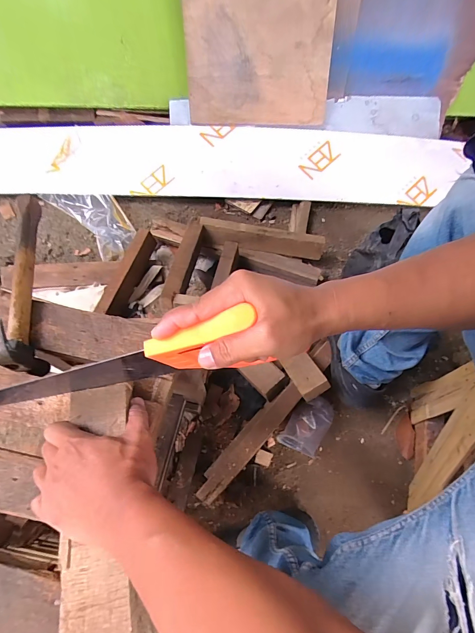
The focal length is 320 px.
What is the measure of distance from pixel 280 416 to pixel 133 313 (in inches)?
18.30

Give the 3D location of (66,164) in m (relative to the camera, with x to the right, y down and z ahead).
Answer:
(-0.494, -0.432, 1.005)

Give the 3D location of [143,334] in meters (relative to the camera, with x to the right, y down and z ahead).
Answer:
(-0.117, 0.026, 0.410)

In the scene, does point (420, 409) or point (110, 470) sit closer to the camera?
point (110, 470)

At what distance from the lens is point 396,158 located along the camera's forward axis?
1066 mm

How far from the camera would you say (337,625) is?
0.510 feet

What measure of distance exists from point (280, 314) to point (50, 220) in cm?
95.6

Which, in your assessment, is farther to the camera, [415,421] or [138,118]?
[138,118]

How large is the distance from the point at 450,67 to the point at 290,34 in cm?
60.1

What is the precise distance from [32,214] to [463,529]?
0.622 metres

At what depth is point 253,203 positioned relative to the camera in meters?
0.998

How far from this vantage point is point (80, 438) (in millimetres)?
297

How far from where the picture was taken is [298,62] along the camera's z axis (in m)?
1.017

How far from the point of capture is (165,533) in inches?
8.45

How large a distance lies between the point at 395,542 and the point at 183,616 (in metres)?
0.217

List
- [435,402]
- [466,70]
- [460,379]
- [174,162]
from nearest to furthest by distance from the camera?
1. [460,379]
2. [435,402]
3. [174,162]
4. [466,70]

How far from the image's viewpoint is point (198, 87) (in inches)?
37.37

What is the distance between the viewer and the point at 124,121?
1015mm

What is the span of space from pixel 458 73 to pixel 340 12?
455mm

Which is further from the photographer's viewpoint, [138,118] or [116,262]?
[138,118]

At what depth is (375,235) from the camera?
29.70 inches

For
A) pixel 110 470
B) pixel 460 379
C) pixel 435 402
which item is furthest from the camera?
pixel 435 402

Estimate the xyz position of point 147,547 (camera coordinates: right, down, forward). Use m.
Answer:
(-0.063, 0.163, 0.211)
